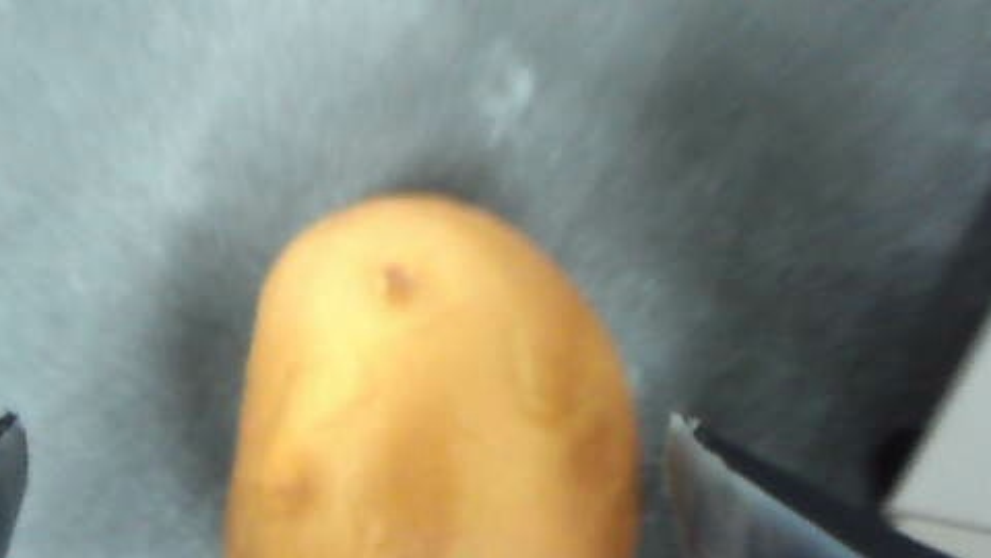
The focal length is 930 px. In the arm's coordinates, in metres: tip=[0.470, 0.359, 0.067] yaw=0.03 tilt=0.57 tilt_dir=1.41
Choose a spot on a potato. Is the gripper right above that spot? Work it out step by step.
Potato: pixel (430, 459)
Going straight down, the gripper lands at: (362, 439)
Gap right in the picture ~ 0.008 m
Gap up in the picture ~ -0.002 m
Picture right, in the arm's axes = (cos(yaw), sin(yaw)) = (cos(0.03), sin(0.03)) = (1.000, 0.030)
Picture up, in the arm's axes = (-sin(yaw), cos(yaw)) = (-0.030, 1.000)
Move = gap right * picture right + gap up * picture up = 0.008 * (1.000, 0.030) + (-0.002) * (-0.030, 1.000) = (0.008, -0.002) m
Goal = tip + move = (0.470, 0.359) + (0.008, -0.002) = (0.478, 0.357) m
Length of the move = sqrt(0.008**2 + (-0.002)**2) = 0.008 m
Lined up (within 0.02 m)? 0.008 < 0.02, so yes
